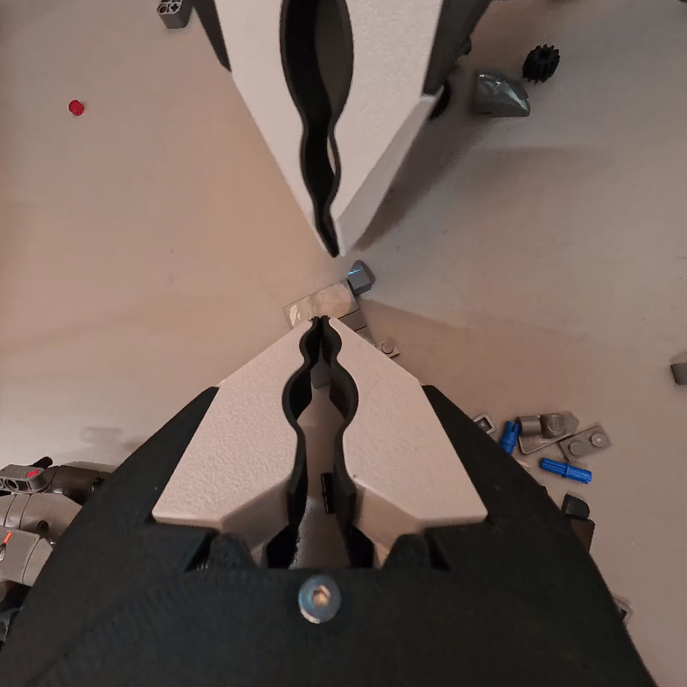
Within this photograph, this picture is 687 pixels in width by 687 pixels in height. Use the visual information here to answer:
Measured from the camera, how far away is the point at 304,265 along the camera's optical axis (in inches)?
6.56

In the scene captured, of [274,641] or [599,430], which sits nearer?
[274,641]

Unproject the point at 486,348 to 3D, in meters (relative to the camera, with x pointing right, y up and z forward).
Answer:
(0.059, -0.002, 0.149)

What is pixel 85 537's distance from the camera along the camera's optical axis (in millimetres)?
56

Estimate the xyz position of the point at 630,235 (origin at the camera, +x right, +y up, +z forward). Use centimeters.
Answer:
(11.3, 4.2, 14.8)

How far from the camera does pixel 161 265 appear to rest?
178mm

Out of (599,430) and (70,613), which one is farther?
(599,430)

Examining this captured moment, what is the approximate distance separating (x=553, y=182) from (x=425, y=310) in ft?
0.247

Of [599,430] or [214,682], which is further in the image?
[599,430]

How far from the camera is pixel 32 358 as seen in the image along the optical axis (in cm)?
18.0

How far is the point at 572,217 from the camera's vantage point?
6.02 inches

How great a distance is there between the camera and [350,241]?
134 mm

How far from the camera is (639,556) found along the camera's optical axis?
129 mm

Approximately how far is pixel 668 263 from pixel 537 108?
8.5 cm

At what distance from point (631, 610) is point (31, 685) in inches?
6.70

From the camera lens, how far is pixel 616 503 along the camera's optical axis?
5.23 inches

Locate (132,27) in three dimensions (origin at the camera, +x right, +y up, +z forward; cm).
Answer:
(-12.7, 18.8, 20.7)

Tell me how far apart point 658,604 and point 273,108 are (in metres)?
0.208

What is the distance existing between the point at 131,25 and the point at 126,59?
2.3cm

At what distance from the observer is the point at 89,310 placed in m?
0.180

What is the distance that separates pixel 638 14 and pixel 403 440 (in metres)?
0.214
